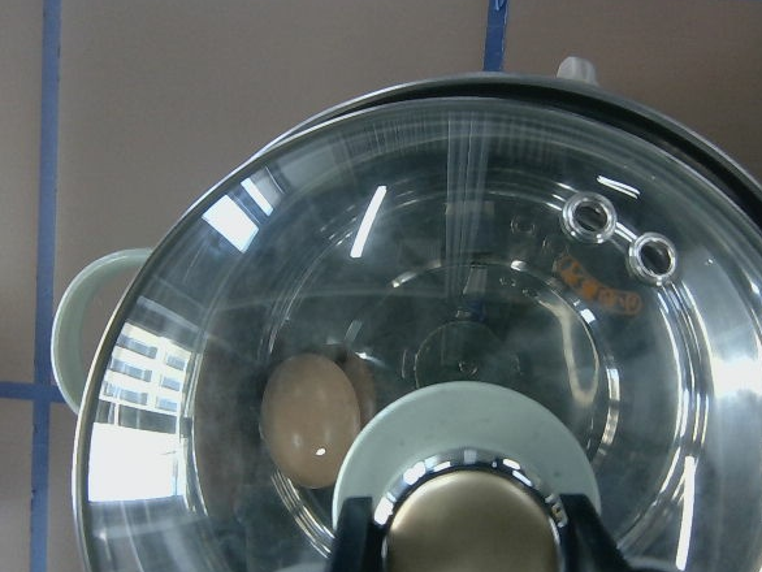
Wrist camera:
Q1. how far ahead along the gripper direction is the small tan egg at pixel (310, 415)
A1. 0.10 meters in the pointing direction.

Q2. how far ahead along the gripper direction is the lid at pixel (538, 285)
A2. 0.12 meters in the pointing direction.

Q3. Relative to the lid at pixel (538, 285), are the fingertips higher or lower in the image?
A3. The fingertips are lower in the image.

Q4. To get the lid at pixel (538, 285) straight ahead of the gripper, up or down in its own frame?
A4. The gripper should go up.

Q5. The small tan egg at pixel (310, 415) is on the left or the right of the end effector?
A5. I'd say left.

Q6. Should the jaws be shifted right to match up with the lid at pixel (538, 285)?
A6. Yes

